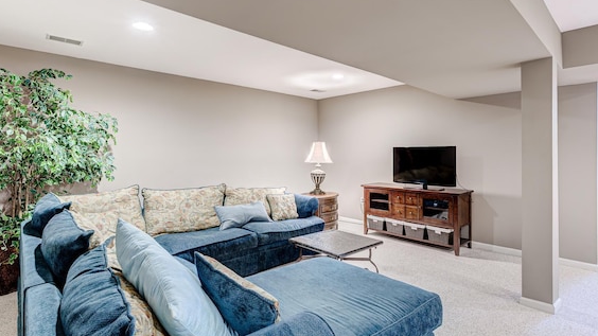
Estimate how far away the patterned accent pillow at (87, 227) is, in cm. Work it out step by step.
Opposite edges: (70, 210), (90, 249)
Actual size ≈ 28.8 cm
Size in the image = √((90 − 70)² + (249 − 210)²) = 44 px
Focal length ≈ 320 px
Distance = focal length × actual size / size in the image = 320 × 28.8 / 44 = 209.5 cm
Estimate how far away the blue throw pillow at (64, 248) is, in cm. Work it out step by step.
Opposite edges: (93, 229), (55, 283)
Actual size ≈ 30.7 cm
Size in the image = √((93 − 55)² + (283 − 229)²) = 66 px
Distance = focal length × actual size / size in the image = 320 × 30.7 / 66 = 148.8 cm
